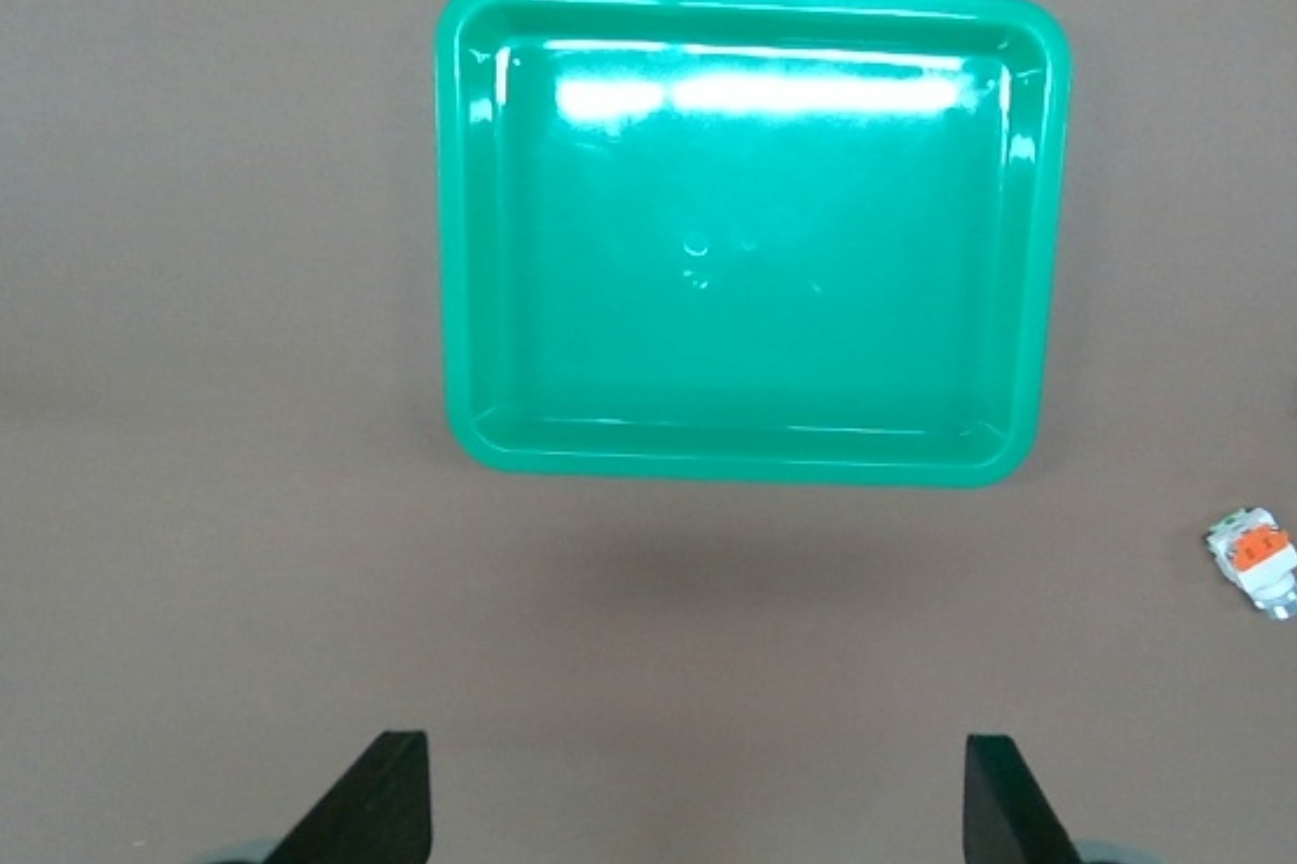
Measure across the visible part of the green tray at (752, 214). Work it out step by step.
True size ≈ 32.8 cm
Edges: (443, 220), (1054, 243)
Size in pixels = √((1054 − 443)² + (243 − 220)²) = 611 px
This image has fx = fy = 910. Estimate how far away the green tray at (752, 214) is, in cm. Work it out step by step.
Distance = focal length × true size ÷ size in pixels = 910 × 32.8 ÷ 611 = 48.9 cm
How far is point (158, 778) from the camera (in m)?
0.58
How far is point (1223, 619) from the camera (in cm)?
56.8
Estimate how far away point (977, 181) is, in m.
0.51
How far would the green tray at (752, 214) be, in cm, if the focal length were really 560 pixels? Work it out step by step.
Distance = focal length × true size ÷ size in pixels = 560 × 32.8 ÷ 611 = 30.1 cm
